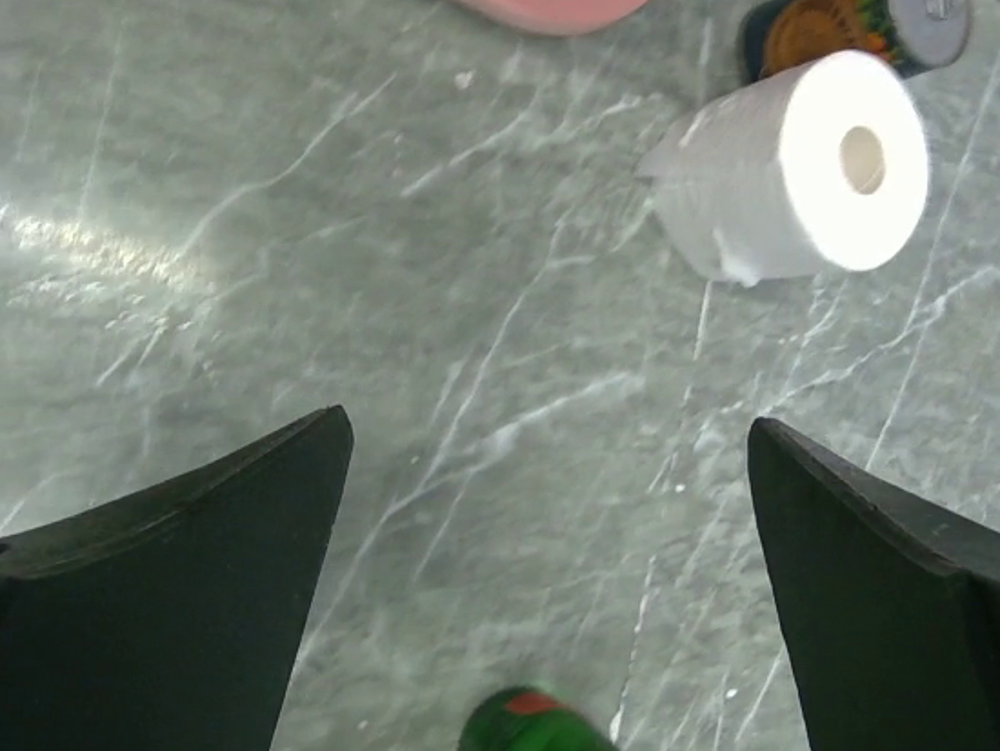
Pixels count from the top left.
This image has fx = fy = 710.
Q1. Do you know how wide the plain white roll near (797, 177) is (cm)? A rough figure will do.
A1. It measures about 10 cm.

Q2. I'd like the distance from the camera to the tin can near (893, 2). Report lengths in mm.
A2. 354 mm from the camera.

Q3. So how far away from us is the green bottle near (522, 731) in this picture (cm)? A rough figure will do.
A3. Roughly 33 cm from the viewpoint.

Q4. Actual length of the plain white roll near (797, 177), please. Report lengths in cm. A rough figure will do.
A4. Somewhere around 14 cm.

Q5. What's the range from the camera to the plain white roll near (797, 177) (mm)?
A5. Roughly 331 mm from the viewpoint.

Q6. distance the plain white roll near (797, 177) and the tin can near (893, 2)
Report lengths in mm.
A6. That's roughly 112 mm.

